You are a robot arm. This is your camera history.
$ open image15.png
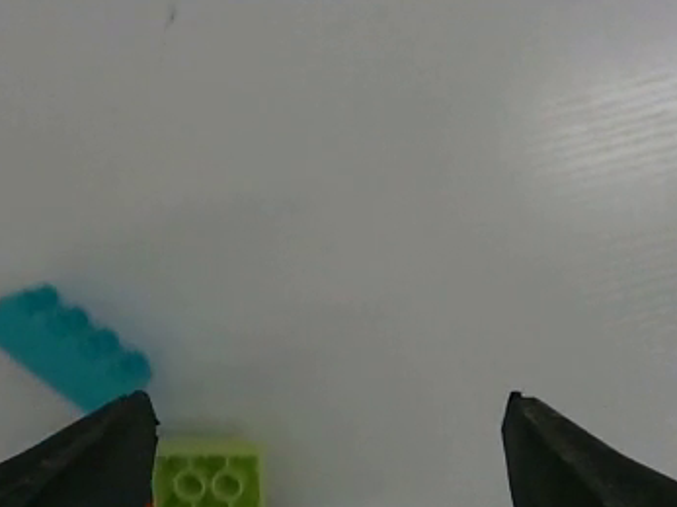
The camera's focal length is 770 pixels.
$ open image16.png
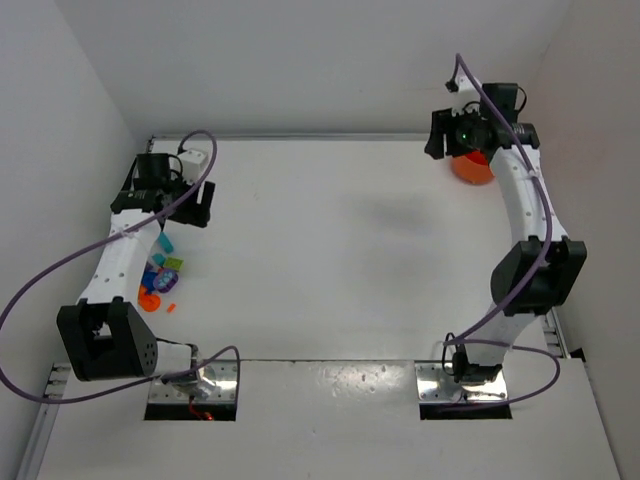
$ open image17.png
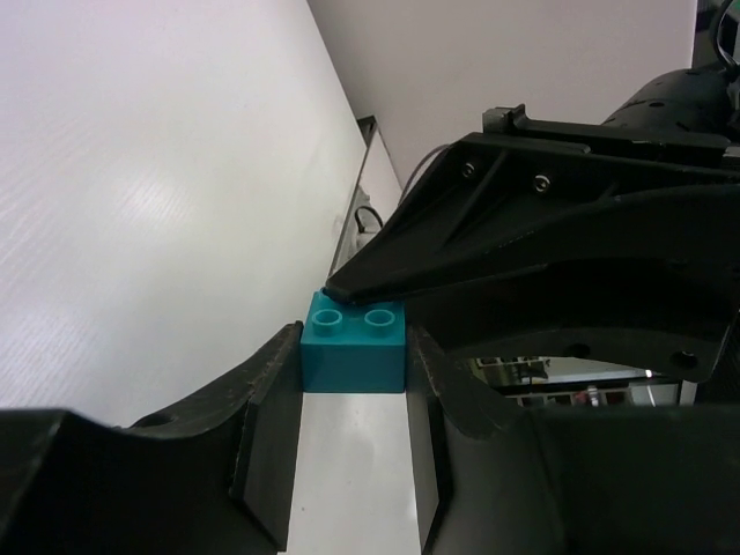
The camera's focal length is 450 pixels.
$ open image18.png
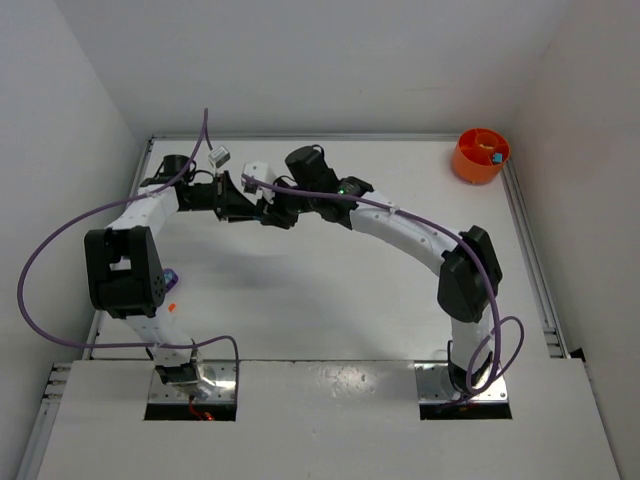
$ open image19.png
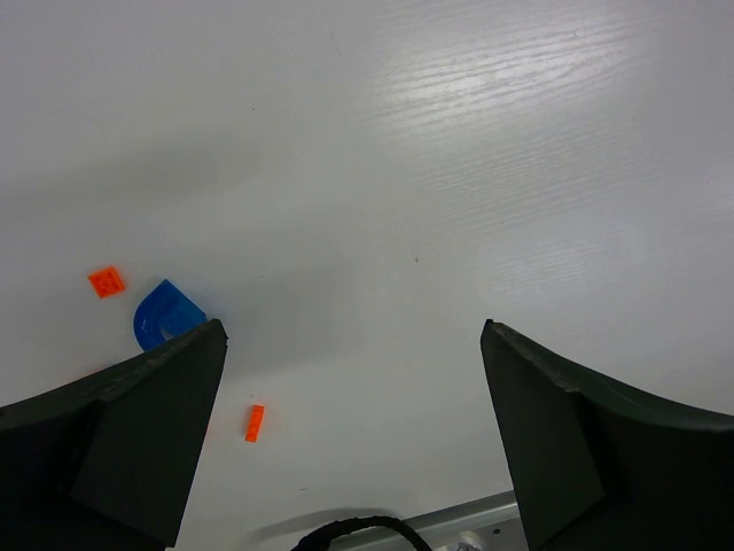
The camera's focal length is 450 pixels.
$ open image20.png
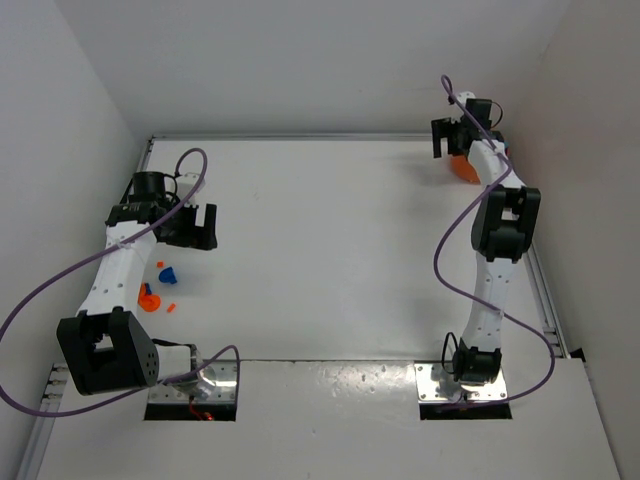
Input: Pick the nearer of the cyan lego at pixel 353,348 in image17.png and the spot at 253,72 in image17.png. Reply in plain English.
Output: Between the cyan lego at pixel 353,348 in image17.png and the spot at 253,72 in image17.png, the one closer to the camera is the cyan lego at pixel 353,348 in image17.png.
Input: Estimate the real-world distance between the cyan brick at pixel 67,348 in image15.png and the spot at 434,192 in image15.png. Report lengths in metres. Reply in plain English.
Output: The cyan brick at pixel 67,348 in image15.png and the spot at 434,192 in image15.png sit about 0.158 m from each other.
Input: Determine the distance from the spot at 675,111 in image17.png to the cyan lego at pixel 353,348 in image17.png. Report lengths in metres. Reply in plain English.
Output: Between the spot at 675,111 in image17.png and the cyan lego at pixel 353,348 in image17.png, the distance is 0.165 m.
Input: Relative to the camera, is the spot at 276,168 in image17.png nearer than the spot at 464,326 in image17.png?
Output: No
